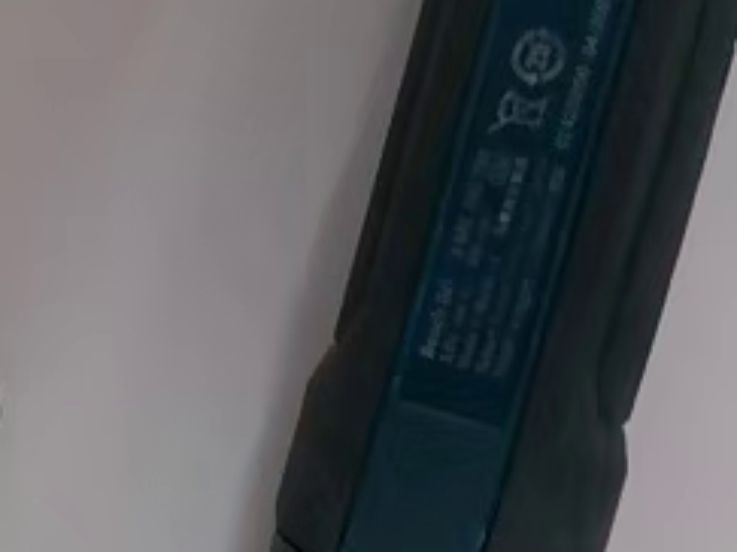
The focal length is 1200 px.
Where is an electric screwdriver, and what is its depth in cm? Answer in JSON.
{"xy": [550, 207], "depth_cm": 12.6}
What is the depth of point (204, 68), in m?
0.153
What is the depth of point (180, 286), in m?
0.155
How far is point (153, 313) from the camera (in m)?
0.155
